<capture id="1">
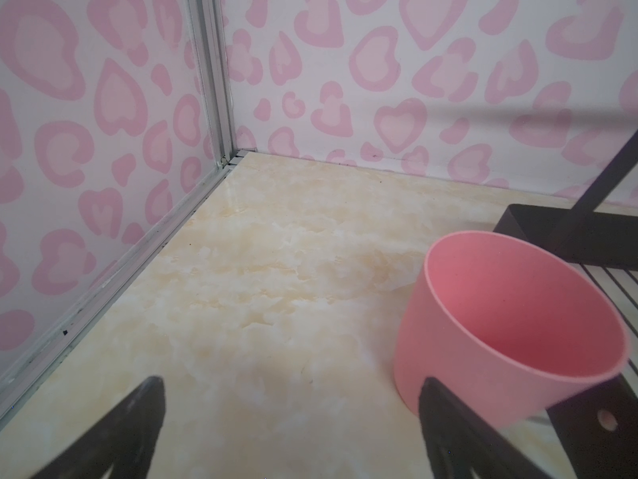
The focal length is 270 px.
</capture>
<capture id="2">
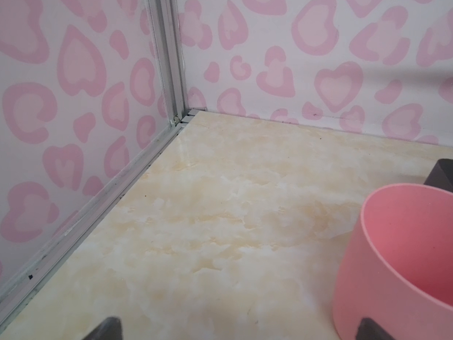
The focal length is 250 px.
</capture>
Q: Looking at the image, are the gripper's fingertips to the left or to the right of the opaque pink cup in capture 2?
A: Left.
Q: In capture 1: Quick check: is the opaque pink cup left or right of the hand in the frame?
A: Right.
